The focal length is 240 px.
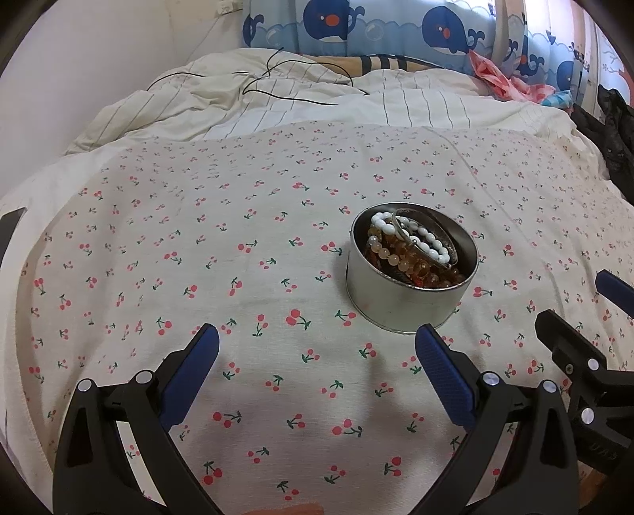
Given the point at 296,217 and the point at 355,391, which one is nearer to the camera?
the point at 355,391

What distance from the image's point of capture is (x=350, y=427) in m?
0.123

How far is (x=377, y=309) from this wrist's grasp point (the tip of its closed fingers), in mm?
51

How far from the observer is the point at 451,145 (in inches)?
13.04

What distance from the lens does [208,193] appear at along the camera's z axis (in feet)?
0.902

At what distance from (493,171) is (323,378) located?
381 millimetres

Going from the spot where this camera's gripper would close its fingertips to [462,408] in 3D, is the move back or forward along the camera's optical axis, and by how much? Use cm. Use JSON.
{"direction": "back", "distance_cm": 7.4}

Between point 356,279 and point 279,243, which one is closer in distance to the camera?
point 356,279

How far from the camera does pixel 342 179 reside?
291 mm

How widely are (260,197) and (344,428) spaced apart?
0.778ft

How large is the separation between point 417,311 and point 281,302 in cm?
9.9

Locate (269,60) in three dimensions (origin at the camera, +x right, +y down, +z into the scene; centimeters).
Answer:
(-16.5, -70.8, 65.0)

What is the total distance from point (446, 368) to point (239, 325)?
5.82 inches

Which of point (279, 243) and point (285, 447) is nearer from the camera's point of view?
point (285, 447)

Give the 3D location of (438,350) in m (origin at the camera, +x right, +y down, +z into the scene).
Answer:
(0.048, 0.036, 0.083)

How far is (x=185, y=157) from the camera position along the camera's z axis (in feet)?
1.299

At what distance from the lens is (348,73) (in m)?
0.680

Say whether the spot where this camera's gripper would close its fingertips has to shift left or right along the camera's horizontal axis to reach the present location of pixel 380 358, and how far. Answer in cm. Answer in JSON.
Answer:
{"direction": "right", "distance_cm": 4.3}

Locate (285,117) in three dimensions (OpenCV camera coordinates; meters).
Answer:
(-0.067, -0.312, 0.477)

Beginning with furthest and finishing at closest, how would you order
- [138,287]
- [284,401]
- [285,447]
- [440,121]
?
1. [440,121]
2. [138,287]
3. [284,401]
4. [285,447]

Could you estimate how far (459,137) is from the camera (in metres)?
0.353

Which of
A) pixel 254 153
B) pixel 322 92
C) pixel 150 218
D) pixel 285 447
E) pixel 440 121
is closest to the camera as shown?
pixel 285 447

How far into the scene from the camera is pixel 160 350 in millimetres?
160

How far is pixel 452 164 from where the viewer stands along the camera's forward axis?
30.5 cm

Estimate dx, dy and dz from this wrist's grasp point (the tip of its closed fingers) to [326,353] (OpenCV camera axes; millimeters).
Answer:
(8, 29, 25)

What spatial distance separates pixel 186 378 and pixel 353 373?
108 mm

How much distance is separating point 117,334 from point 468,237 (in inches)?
12.65
